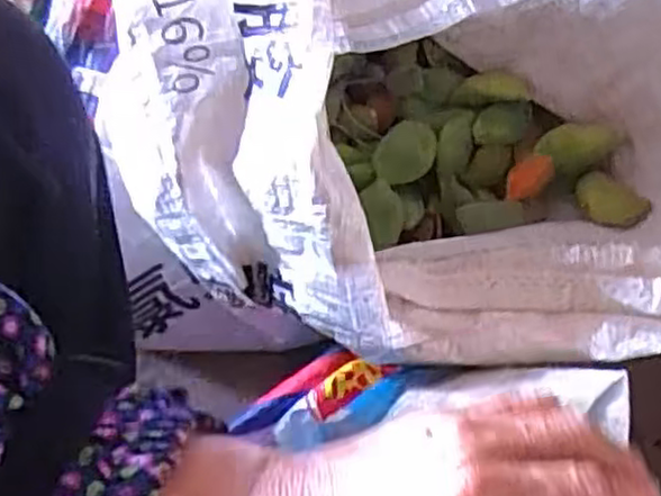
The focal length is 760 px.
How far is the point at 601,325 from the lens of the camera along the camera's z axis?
15.06 inches

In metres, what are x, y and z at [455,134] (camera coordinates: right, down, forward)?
(0.103, -0.093, 0.614)

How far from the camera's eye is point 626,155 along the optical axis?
602 mm

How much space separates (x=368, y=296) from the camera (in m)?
0.369

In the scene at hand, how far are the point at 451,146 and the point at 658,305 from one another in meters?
0.269

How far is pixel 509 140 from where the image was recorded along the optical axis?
2.000ft

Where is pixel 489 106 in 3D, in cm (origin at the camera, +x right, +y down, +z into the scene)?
(13.4, -12.0, 62.5)

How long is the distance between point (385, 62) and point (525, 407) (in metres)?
0.440

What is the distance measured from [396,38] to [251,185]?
0.166 metres

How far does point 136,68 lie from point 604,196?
1.221 ft

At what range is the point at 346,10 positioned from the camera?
1.684 feet

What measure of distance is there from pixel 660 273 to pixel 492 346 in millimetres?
95

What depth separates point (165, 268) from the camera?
58.7 centimetres

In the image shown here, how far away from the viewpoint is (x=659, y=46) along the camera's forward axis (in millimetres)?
528

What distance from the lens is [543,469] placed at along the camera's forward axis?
0.795ft

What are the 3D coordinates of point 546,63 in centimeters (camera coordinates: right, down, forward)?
(17.8, -15.2, 59.8)

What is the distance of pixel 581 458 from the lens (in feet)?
0.817
